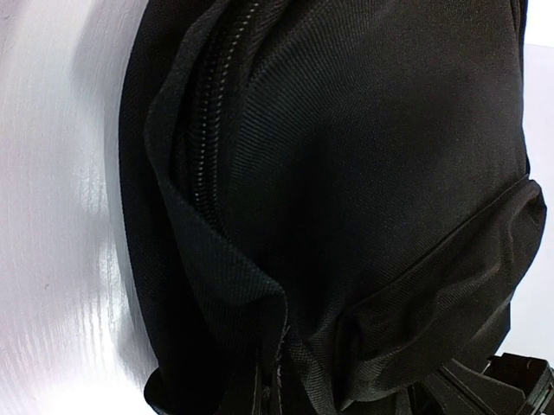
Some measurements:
(1) Compute the depth of pixel (x=209, y=261) in camera coordinates. Tell me briefly.
Solution: Estimated at 79 mm.
(2) How far away does pixel (x=237, y=358) sit from the point where this was shot? Tell me briefly.
Solution: Depth: 88 mm.
(3) Please tell me the depth of pixel (x=141, y=347) as seen from the camera. Tell me briefly.
Solution: Roughly 110 mm.
(4) Of the two, pixel (x=324, y=58) and pixel (x=469, y=73), which one is farther back? Answer in a sentence.
Solution: I'd go with pixel (x=469, y=73).
